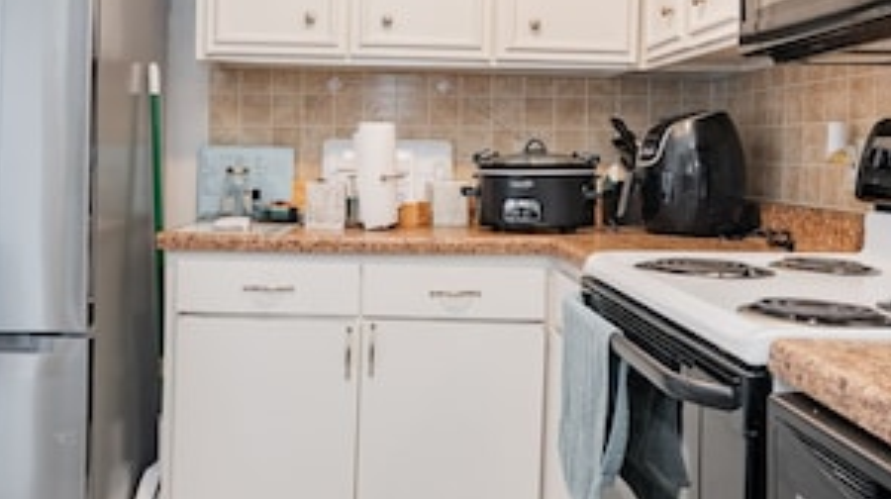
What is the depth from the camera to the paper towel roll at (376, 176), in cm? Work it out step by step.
Opposite edges: (373, 121), (378, 230)
True size parallel to the image plane ≈ 30.0 cm
Size in pixels = sqrt((378 - 373)^2 + (230 - 121)^2) = 109 px
Focal length ≈ 920 px
Distance from the camera = focal length * true size / size in pixels = 920 * 30.0 / 109 = 253.2 cm
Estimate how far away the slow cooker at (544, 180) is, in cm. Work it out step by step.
Opposite edges: (474, 184), (598, 184)
True size parallel to the image plane ≈ 33.8 cm
Size in pixels = 598 - 474 = 124 px
Distance from the camera = focal length * true size / size in pixels = 920 * 33.8 / 124 = 250.8 cm
